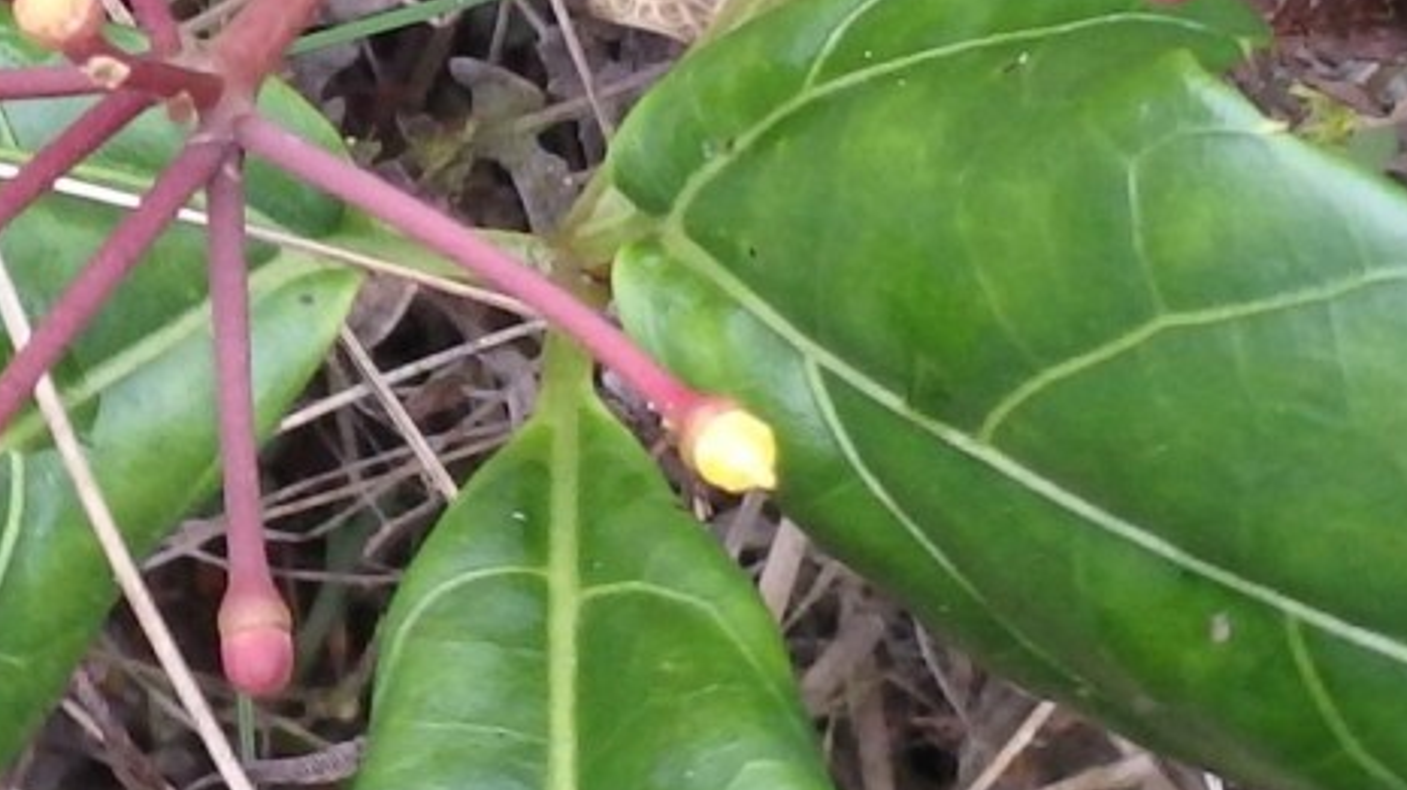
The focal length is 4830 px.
The vector from the red stem @ (237, 413) to the green leaf @ (1369, 491) has a length of 5.9 cm.
Along the camera's viewing axis, the green leaf @ (1369, 491) is 25.3 cm out.
